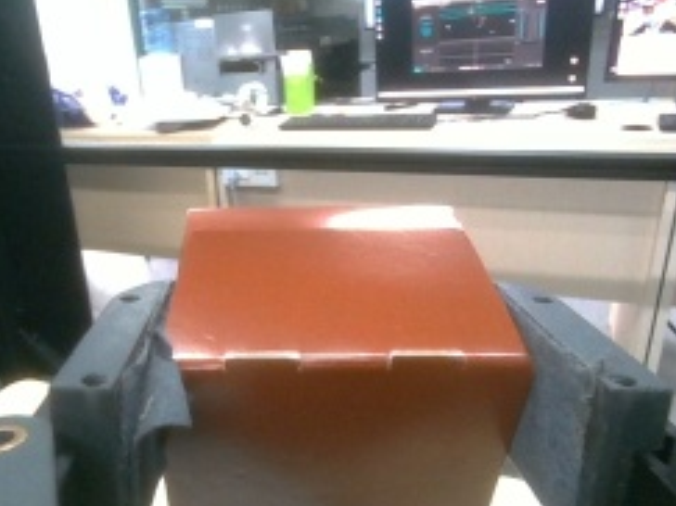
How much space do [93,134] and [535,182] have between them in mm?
1228

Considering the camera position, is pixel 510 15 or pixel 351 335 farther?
pixel 510 15

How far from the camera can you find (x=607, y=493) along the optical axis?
7.5 cm

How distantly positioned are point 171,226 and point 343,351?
186.3cm

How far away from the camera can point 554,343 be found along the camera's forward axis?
8.3 centimetres

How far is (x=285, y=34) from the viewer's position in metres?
3.952

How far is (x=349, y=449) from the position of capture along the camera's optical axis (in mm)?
86

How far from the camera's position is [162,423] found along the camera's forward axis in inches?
2.83

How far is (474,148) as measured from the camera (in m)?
1.104

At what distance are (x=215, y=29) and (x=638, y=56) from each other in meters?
2.760

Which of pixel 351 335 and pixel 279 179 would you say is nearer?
pixel 351 335

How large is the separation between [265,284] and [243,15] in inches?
156.11

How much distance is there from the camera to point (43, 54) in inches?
50.08

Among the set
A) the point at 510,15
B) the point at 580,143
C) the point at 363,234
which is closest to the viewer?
the point at 363,234

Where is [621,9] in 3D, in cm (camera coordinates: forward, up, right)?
(166.6, 62.3, 72.1)

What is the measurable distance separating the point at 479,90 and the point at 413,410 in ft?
6.192

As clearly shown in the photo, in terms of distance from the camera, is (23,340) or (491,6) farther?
(491,6)

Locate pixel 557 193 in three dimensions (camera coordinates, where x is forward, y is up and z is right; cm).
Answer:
(154.7, 14.3, 52.9)

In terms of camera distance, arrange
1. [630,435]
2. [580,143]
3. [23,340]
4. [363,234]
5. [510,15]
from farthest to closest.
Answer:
1. [510,15]
2. [23,340]
3. [580,143]
4. [363,234]
5. [630,435]

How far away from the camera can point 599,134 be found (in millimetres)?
1454

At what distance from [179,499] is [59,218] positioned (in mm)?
1490

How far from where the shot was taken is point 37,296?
1524mm

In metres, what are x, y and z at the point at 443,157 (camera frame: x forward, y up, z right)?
(1.115, 0.170, 0.184)
